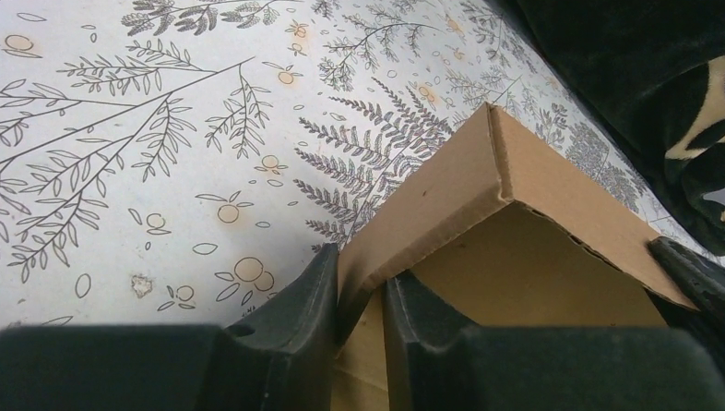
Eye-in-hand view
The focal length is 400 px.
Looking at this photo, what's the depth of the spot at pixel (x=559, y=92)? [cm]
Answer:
41.6
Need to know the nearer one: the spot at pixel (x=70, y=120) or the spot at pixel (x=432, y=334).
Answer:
spot at pixel (x=432, y=334)
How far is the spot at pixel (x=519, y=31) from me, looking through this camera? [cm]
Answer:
43.4
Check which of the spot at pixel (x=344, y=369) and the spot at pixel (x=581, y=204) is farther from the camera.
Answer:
spot at pixel (x=344, y=369)
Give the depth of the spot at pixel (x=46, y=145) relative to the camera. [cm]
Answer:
13.6
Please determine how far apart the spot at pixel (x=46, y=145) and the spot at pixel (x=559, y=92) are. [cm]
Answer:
43.5
